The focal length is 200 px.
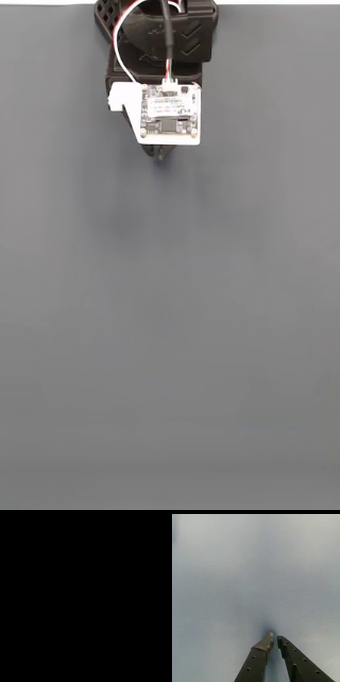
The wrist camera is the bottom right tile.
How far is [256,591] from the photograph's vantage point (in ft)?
0.502

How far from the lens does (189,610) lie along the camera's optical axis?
152mm

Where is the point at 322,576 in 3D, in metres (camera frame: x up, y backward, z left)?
(0.017, -0.153, -0.052)

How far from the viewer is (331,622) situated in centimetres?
14.6

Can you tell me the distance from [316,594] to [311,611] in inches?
0.55

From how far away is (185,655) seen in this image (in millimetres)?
145

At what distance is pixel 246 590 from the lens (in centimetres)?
15.3

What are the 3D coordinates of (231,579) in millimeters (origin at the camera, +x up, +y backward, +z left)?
(14, -156, 19)

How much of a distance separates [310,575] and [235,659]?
0.283 ft

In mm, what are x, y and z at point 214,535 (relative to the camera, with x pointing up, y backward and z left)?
(53, -164, 36)

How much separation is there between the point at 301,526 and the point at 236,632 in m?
0.103

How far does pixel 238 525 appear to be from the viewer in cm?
16.5

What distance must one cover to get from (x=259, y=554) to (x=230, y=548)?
2.5cm

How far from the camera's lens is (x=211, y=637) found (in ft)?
0.484

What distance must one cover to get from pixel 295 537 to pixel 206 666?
0.125 metres

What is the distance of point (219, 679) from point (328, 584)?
0.112m

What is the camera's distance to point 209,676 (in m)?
0.142

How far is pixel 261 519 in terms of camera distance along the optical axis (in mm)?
165
